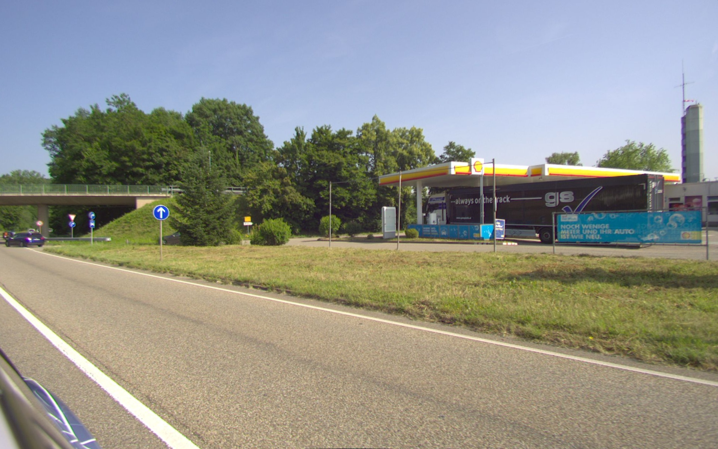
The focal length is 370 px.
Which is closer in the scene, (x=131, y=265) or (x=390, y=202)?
(x=131, y=265)

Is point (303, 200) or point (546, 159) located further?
point (546, 159)

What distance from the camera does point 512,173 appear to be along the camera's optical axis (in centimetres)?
2957

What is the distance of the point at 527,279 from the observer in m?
8.23

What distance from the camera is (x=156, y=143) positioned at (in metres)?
59.4

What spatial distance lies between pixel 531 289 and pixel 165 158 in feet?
203

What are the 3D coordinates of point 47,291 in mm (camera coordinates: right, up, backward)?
(-7797, -1696, -9518)

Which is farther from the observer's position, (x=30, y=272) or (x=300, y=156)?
(x=300, y=156)

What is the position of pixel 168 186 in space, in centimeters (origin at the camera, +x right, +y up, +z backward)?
(-2970, 574, -5994)

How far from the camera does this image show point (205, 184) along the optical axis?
28.4 m

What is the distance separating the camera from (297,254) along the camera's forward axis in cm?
1873

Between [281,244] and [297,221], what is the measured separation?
20.4 metres

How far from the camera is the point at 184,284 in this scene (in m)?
10.7

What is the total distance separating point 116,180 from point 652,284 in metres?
66.5

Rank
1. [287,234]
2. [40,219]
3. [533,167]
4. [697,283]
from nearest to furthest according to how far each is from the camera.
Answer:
[697,283] → [287,234] → [533,167] → [40,219]

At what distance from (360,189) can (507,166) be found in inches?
841

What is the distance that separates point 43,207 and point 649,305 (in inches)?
2469

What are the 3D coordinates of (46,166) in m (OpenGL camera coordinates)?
(-65.60, 11.82, -79.62)

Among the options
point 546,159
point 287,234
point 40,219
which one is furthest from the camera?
point 546,159

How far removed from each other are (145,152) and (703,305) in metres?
63.8

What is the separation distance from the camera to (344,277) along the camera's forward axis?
32.3ft

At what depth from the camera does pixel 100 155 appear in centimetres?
5533

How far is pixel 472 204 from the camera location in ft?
95.3
